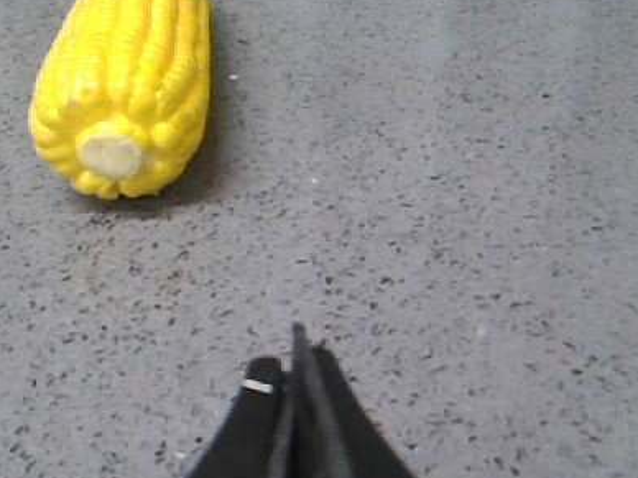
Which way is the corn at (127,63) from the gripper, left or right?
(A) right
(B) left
(B) left
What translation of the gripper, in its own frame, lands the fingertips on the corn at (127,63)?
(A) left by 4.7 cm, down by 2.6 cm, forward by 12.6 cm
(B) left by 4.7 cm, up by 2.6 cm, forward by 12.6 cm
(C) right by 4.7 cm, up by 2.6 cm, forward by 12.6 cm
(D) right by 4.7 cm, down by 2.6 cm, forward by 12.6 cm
(B) left by 4.7 cm, up by 2.6 cm, forward by 12.6 cm
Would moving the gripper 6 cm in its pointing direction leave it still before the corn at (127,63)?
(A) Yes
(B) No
(A) Yes
